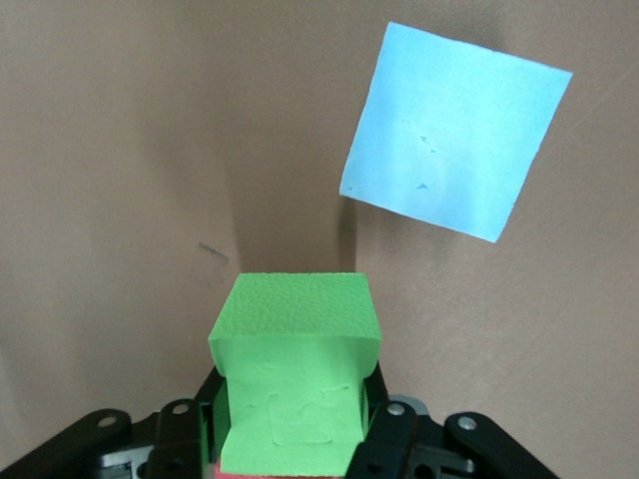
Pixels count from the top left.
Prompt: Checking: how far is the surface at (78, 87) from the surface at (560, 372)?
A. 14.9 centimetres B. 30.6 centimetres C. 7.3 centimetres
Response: B

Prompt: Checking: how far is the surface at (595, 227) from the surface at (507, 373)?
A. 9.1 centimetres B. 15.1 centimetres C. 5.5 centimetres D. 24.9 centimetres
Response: A

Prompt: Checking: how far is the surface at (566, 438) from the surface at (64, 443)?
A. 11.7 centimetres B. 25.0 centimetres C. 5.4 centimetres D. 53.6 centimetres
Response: B

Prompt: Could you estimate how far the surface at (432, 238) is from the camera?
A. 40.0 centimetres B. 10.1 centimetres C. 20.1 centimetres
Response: C

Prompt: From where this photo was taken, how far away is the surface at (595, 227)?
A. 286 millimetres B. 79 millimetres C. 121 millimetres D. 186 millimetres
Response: D

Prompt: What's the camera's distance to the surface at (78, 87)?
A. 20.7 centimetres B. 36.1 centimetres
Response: A

